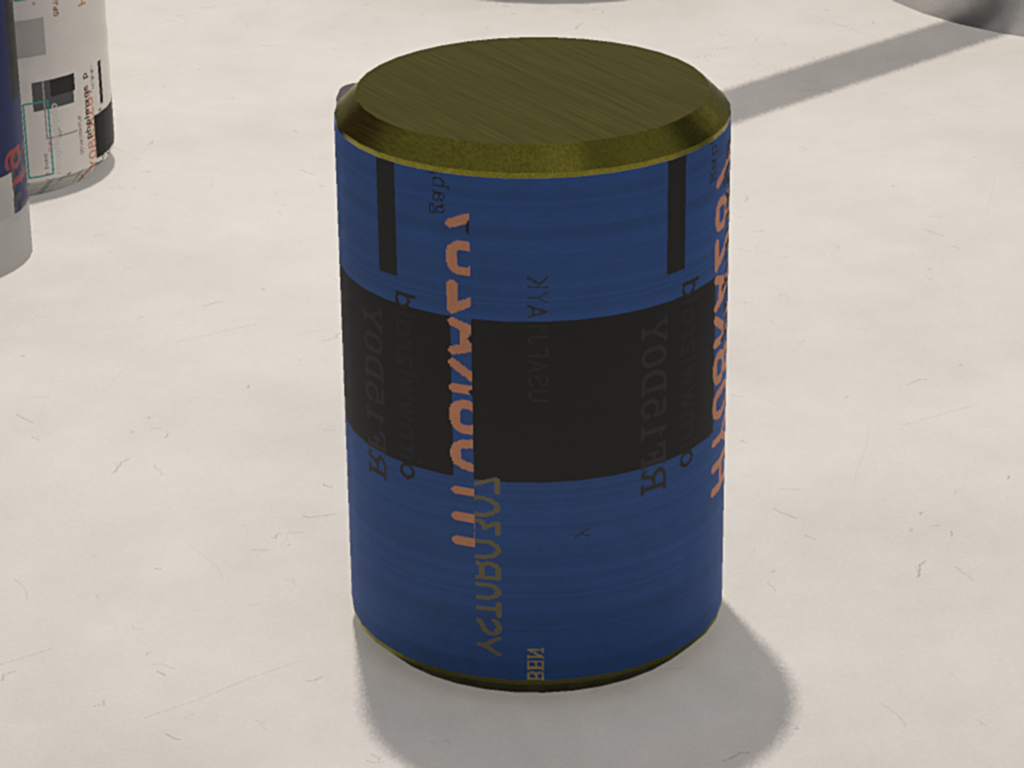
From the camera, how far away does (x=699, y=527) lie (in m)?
0.554

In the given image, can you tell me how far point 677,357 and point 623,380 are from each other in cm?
1.3

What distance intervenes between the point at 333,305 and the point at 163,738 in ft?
0.713

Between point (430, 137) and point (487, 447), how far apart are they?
0.058m

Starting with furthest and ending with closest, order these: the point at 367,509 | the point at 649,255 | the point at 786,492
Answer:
the point at 786,492 > the point at 367,509 > the point at 649,255

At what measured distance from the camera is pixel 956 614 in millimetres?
581

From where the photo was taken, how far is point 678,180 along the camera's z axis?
1.706 feet

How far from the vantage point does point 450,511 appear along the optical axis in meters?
0.538

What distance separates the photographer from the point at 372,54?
0.940 meters

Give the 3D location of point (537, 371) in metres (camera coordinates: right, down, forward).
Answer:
(0.005, -0.002, 0.523)

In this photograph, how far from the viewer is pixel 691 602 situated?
21.97 inches

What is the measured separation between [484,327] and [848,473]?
0.148 metres

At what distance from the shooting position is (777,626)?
1.894 ft

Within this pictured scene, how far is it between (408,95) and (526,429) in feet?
0.216

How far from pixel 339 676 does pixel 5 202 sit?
0.241m

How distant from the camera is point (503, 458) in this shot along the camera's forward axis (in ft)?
1.740

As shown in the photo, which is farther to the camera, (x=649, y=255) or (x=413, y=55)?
(x=413, y=55)

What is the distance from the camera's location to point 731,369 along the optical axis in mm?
697

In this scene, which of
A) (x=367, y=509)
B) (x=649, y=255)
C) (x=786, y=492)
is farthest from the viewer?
(x=786, y=492)

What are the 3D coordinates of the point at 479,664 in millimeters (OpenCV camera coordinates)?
(-6, 53, 549)

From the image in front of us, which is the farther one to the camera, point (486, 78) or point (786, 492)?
point (786, 492)

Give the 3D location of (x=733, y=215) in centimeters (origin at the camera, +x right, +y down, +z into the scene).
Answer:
(6.1, -4.6, 79.6)

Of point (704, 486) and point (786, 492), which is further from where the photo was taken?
point (786, 492)
